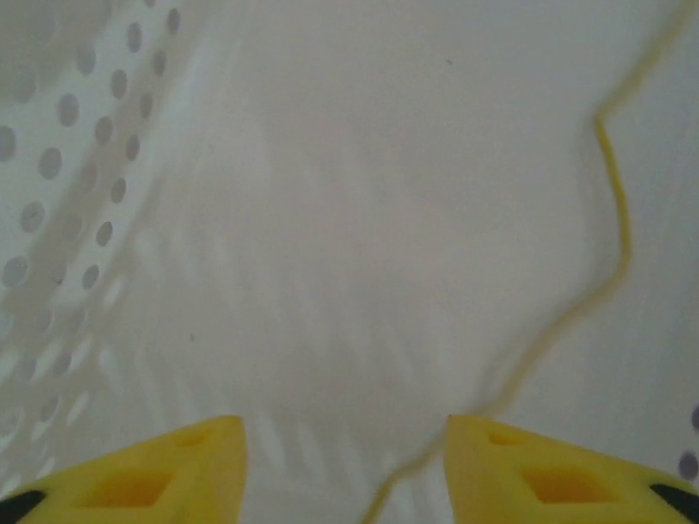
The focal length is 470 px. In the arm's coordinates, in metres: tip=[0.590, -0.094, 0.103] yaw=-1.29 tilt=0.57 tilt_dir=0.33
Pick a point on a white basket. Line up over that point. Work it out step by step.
White basket: at (73, 154)
Spot straight below the gripper: (349, 388)
Gap right in the image ≈ -0.075 m
Gap up in the image ≈ 0.069 m
Image right, in the arm's axes = (cos(yaw), sin(yaw)) = (cos(-1.29), sin(-1.29)) = (0.277, -0.961)
Image up, in the arm's axes = (-sin(yaw), cos(yaw)) = (0.961, 0.277)
Move = gap right * image right + gap up * image up = -0.075 * (0.277, -0.961) + 0.069 * (0.961, 0.277) = (0.046, 0.091) m
Target = tip + move = (0.590, -0.094) + (0.046, 0.091) = (0.636, -0.003) m
Distance to move = sqrt(0.046^2 + 0.091^2) = 0.102 m
Already lined up (within 0.02 m)? 0.102 >= 0.02, so no
